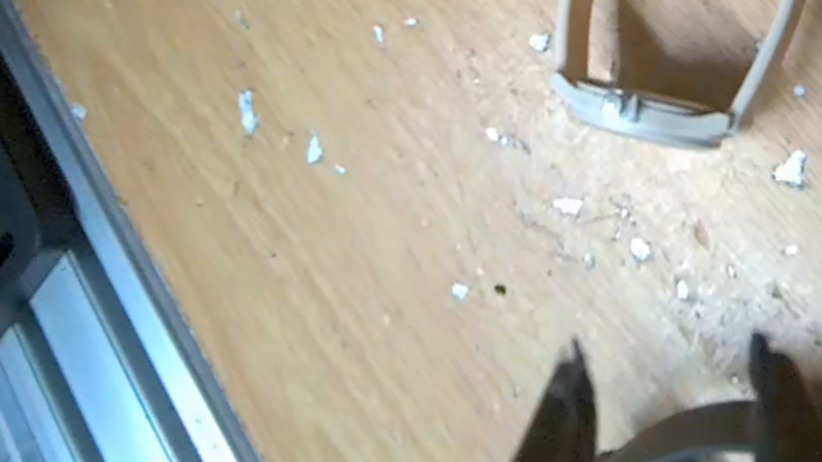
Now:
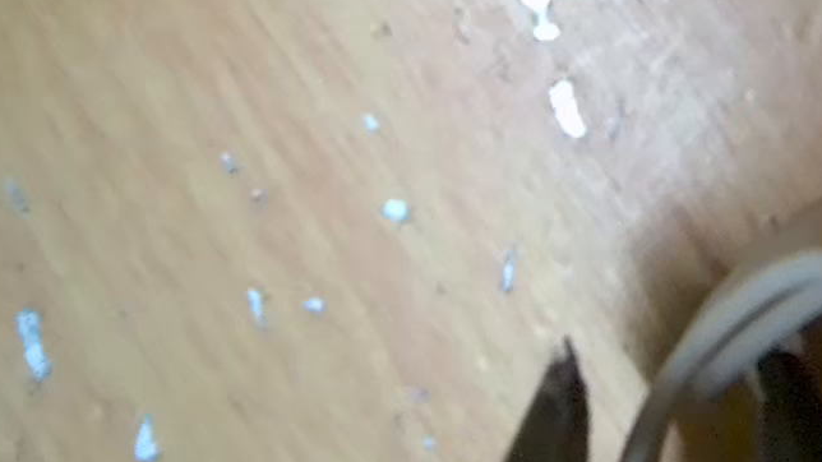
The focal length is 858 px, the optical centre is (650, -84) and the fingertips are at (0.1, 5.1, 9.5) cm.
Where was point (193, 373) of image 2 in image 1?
[343, 92]
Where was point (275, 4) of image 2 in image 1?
out of view
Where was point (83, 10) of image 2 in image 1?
out of view
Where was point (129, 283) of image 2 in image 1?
[306, 50]
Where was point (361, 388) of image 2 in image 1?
[438, 62]
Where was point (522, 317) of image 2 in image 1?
out of view
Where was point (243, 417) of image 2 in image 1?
[372, 109]
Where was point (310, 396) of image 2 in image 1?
[410, 78]
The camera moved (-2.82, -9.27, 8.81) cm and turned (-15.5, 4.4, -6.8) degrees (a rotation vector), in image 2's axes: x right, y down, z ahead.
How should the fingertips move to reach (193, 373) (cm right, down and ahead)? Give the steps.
In image 1: (343, 92)
Lens distortion: small
With the camera's turn undone = (343, 92) rotated by (15.5, -4.4, 6.8) degrees = (265, -183)
Parallax in y = -183 - 373 = -556 px
Pixels from centre = -183 - (-84) = -99 px
Depth = (focal length × move down - pixels from centre × move ahead) / parallax = (858 × (-9.27) - (-99) × 8.81) / (-556) = (-7953.66 - (-872.19)) / (-556) = -7081.47 / (-556) = 12.7 cm
Right of the camera ≈ -6.8 cm
Down from the camera ≈ 6.3 cm
Offset = (right, down, depth) - fingertips = (-6.8, 6.3, 12.7) - (0.1, 5.1, 9.5) = (-6.9, 1.2, 3.2) cm
Would closing now pinch that exact spot? no
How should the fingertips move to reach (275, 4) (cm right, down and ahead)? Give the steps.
In image 1: out of view, so can't triangulate
Depth ≈ 11.9 cm
Right of the camera = (x - centre x) × depth / focal length = (275 - 650) × 11.9 / 858 = -5.2 cm
Down from the camera = (y - centre y) × depth / focal length = (4 - (-84)) × 11.9 / 858 = 1.2 cm
Offset = (right, down, depth) - fingertips = (-5.2, 1.2, 11.9) - (0.1, 5.1, 9.5) = (-5.3, -3.9, 2.4) cm
Would closing now pinch that exact spot? no
